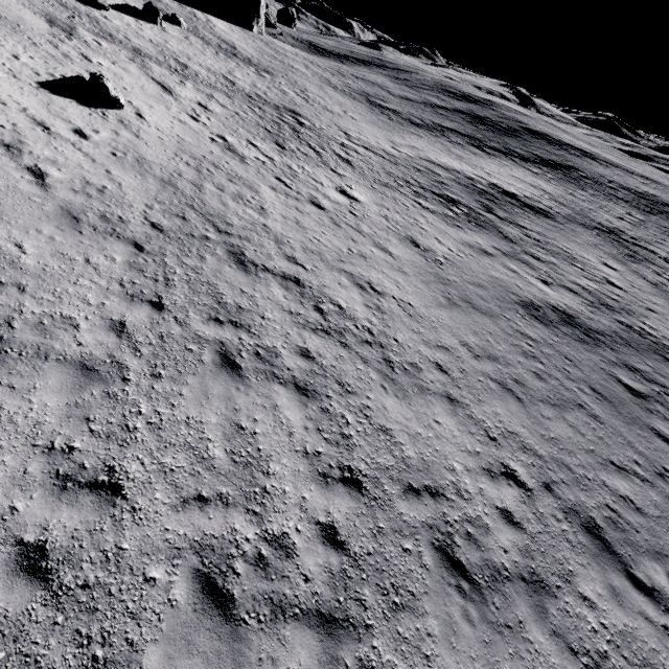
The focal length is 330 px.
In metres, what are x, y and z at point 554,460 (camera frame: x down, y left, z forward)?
(3.34, -5.83, 8.86)

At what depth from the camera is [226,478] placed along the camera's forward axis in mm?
5805

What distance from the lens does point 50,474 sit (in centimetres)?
493

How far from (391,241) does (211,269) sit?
8804 millimetres

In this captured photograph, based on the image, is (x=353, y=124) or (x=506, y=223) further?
(x=353, y=124)

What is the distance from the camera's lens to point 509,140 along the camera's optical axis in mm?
46969

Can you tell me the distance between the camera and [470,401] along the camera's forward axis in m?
9.41

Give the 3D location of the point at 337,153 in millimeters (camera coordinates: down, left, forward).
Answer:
(-12191, -176, 22484)

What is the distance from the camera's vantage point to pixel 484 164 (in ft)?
114

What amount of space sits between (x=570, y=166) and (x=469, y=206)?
32.1 m

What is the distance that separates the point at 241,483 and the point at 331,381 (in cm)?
318

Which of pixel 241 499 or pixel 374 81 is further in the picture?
pixel 374 81

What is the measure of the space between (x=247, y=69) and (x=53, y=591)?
39.4 m

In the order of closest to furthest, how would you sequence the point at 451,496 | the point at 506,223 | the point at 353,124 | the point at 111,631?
the point at 111,631 → the point at 451,496 → the point at 506,223 → the point at 353,124

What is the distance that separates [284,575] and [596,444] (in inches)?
380

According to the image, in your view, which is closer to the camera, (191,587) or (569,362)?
(191,587)

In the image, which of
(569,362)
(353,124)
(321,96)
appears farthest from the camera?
(321,96)

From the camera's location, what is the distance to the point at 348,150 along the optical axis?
24.2m

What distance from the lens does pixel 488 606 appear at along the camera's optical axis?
587 cm

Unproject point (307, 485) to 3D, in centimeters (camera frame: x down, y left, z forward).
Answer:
(283, 50, 626)

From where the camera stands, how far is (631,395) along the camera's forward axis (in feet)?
40.0

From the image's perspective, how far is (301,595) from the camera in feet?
16.7

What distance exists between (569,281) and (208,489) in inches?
813
